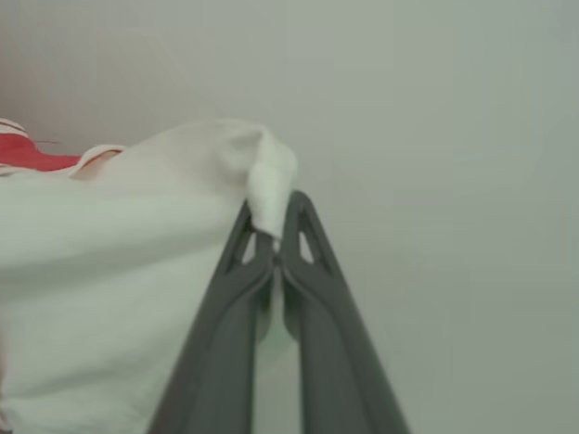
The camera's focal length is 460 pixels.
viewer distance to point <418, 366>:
37.0 centimetres
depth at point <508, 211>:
27.7 centimetres
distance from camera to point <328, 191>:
29.8 centimetres
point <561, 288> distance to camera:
29.5 centimetres
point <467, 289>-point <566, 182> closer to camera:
Point <566, 182>
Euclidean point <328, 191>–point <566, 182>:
13.7 centimetres
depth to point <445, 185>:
27.8 centimetres
